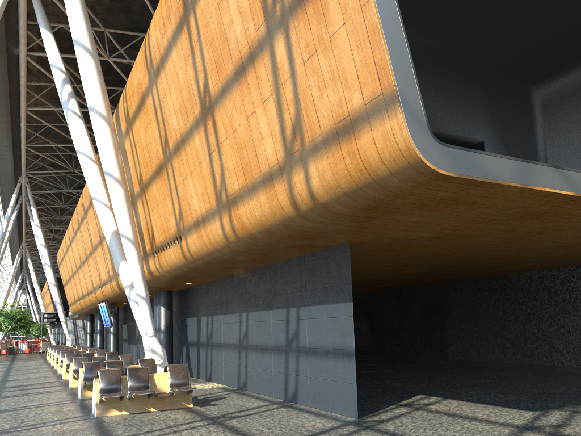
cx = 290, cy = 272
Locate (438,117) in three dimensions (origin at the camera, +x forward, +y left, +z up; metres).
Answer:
(13.31, -3.95, 4.13)

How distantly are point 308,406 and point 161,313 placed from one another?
9599 mm

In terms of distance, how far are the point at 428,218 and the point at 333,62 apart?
104 inches

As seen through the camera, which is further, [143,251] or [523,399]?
[143,251]

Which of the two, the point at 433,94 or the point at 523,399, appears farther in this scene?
the point at 433,94

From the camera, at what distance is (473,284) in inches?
775

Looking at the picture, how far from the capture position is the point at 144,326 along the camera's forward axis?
14.6 meters

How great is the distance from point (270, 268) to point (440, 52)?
7.25 meters

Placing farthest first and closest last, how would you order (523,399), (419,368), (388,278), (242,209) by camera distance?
(419,368)
(388,278)
(523,399)
(242,209)

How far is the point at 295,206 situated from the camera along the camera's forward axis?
22.7ft

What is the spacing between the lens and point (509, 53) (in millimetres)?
13347

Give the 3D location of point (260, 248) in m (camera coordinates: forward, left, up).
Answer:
(9.20, 0.55, 0.44)

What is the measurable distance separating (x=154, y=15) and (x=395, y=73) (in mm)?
7150

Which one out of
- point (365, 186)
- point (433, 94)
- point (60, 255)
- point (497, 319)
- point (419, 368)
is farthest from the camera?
point (60, 255)

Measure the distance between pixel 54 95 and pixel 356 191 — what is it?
32.9 metres

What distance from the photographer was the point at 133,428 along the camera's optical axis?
27.1ft

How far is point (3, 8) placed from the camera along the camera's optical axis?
16848mm

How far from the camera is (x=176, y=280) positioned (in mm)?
14602

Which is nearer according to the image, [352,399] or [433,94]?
[352,399]

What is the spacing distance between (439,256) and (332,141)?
610cm

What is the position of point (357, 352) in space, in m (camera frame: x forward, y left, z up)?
(26.46, -3.53, -4.23)

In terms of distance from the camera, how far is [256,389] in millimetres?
12136

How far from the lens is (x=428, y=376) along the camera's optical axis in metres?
14.7
